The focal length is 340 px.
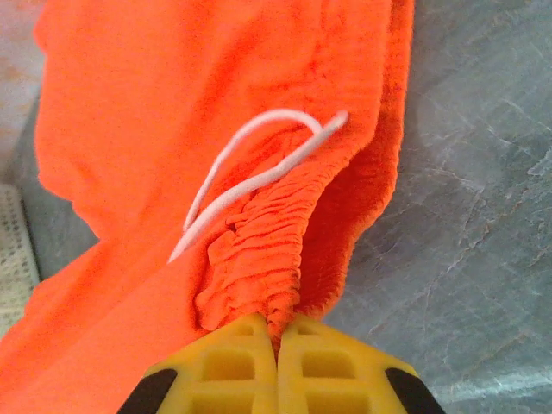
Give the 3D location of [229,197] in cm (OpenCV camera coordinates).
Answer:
(-3.0, -0.4, 20.3)

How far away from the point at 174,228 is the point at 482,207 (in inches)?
9.33

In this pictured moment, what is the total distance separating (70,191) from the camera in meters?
0.392

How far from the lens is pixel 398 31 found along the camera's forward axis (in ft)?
0.628

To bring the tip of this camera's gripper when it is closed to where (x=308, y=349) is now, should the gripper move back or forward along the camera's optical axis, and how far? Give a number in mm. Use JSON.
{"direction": "back", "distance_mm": 22}

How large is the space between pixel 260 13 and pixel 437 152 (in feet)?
0.489

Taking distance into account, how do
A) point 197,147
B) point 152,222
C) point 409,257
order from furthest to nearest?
point 152,222
point 197,147
point 409,257

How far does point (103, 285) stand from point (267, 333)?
33.3 centimetres

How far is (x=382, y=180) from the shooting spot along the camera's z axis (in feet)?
0.598

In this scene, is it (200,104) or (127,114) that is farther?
(127,114)

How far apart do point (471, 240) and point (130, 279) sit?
28.8cm

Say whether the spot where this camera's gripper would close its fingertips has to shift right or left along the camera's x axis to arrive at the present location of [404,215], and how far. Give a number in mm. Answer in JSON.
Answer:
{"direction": "right", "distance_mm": 78}

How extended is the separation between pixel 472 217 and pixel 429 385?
111 millimetres

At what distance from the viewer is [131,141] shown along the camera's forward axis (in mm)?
324

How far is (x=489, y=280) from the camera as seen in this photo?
18.7 centimetres

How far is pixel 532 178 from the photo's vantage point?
17.1 cm

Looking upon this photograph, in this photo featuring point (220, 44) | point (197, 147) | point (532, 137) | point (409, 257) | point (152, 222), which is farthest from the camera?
point (152, 222)

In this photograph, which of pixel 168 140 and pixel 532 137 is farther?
pixel 168 140

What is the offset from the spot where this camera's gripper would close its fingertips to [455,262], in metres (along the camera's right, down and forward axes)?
(0.103, -0.001, 0.102)

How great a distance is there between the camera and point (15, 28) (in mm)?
444

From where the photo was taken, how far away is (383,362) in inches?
2.58

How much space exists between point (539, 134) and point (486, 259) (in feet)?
0.229

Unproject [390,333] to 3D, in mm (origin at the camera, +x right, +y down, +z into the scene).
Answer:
(74, 86, 224)

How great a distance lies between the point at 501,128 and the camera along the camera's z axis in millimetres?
176

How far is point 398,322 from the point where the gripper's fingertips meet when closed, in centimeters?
15.4

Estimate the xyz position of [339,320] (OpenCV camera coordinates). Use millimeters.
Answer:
(44, 85, 245)

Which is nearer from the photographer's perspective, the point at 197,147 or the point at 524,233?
the point at 524,233
